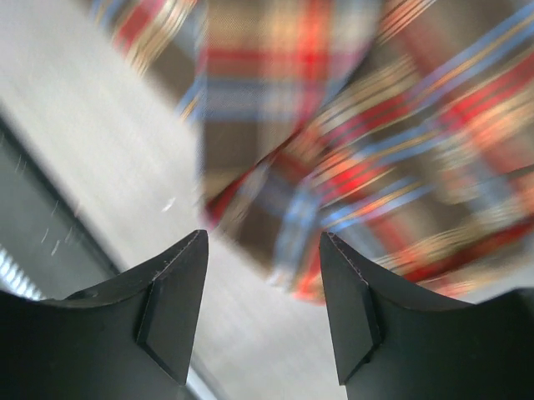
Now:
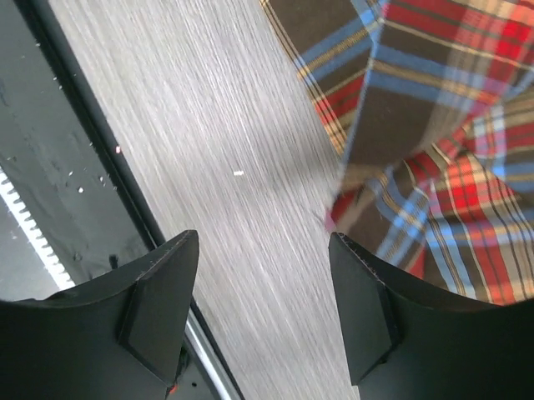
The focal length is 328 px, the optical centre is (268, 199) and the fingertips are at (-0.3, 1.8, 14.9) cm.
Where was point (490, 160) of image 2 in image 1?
[349, 148]
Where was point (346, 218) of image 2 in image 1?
[229, 219]
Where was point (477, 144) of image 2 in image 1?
[330, 139]
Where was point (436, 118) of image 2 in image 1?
[263, 132]
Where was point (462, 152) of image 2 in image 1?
[326, 148]
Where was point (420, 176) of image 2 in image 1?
[293, 177]
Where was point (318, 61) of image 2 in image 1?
[193, 103]
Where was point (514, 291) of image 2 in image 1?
[425, 248]
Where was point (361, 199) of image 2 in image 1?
[238, 202]
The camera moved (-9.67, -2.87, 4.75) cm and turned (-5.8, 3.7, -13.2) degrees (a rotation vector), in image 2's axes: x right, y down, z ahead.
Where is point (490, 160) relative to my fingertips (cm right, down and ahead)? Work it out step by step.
Match in image 1: (349, 148)
Lens distortion: small
Corrected for the turn = (349, 148) rotated by (5.8, -3.7, 13.2) degrees = (342, 132)
Parallax in x = 342 - 490 = -148 px
Pixels from centre = 342 - 268 = 74 px
Depth = (focal length * move right - pixels from centre * move ahead) / parallax = (328 * (-9.67) - 74 * 4.75) / (-148) = (-3171.76 - 351.5) / (-148) = -3523.26 / (-148) = 23.8 cm
Right of the camera ≈ 16.3 cm
Down from the camera ≈ -2.9 cm
From the fingertips = (right, down, depth) - fingertips = (16.3, -2.9, 23.8) - (-0.3, 1.8, 14.9) = (16.6, -4.7, 8.9) cm
Between the fingers? no
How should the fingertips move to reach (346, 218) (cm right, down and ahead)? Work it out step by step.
Match in image 1: (229, 219)
Lens distortion: small
Corrected for the turn = (229, 219) rotated by (5.8, -3.7, 13.2) degrees = (208, 174)
Parallax in x = 208 - 346 = -138 px
Pixels from centre = 208 - 268 = -60 px
Depth = (focal length * move right - pixels from centre * move ahead) / parallax = (328 * (-9.67) - (-60) * 4.75) / (-138) = (-3171.76 - (-285)) / (-138) = -2886.76 / (-138) = 20.9 cm
Right of the camera = (x - centre x) * depth / focal length = (346 - 268) * 20.9 / 328 = 5.0 cm
Down from the camera = (y - centre y) * depth / focal length = (218 - 199) * 20.9 / 328 = 1.2 cm
From the fingertips = (right, down, depth) - fingertips = (5.0, 1.2, 20.9) - (-0.3, 1.8, 14.9) = (5.3, -0.6, 6.0) cm
Between the fingers? no
